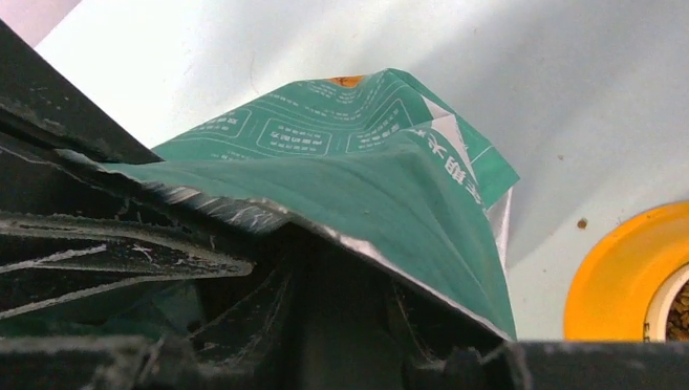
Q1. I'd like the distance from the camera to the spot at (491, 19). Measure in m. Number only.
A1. 0.430

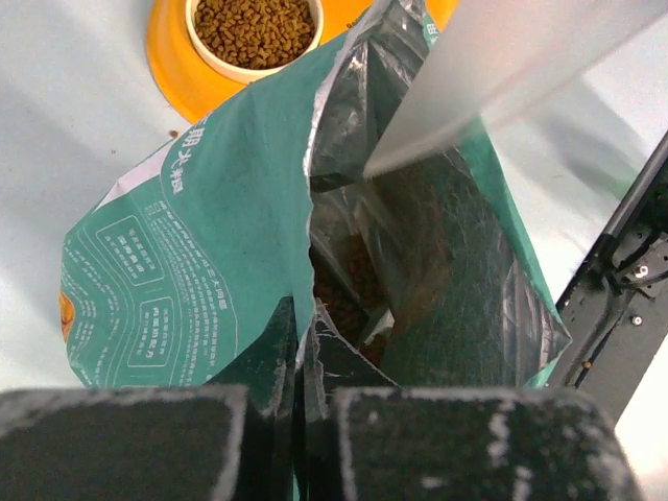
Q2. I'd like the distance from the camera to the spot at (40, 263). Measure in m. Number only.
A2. 0.396

